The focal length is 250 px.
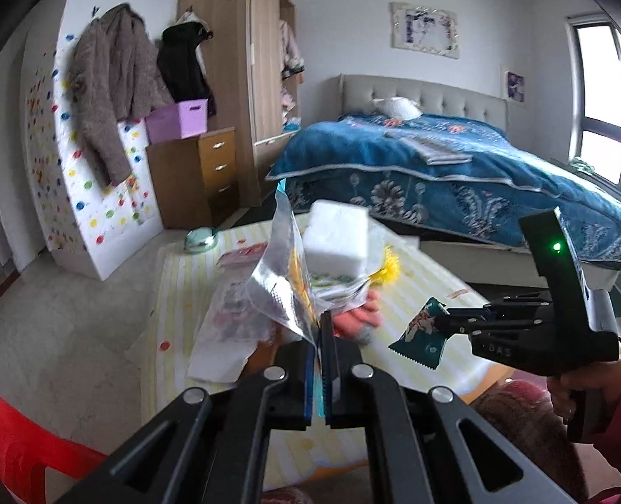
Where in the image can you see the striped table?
(432,281)

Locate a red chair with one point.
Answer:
[24, 434]

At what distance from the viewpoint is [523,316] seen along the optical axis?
0.529ft

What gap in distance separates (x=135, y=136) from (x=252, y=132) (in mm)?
767

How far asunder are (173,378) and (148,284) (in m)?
1.048

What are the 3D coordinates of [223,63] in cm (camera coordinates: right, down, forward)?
(-56.6, -122.9, 123.9)

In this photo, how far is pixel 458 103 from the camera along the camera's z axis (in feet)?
6.214

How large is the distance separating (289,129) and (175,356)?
95.72 inches

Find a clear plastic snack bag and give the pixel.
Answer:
(282, 281)

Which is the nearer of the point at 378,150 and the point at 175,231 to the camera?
the point at 378,150

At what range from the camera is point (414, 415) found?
0.061 m

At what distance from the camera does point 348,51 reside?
1.989m

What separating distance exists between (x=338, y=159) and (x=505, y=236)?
57.1cm

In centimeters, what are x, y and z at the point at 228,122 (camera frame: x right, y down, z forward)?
(-53.9, -85.6, 146.3)

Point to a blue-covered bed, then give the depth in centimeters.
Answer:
(440, 166), 57.7 centimeters

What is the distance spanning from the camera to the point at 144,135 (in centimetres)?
121.9

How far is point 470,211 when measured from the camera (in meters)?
0.624

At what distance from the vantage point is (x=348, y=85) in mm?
2096

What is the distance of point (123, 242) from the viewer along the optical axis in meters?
1.190

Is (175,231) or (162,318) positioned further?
(175,231)

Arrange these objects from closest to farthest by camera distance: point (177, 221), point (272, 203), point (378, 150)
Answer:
point (378, 150), point (177, 221), point (272, 203)
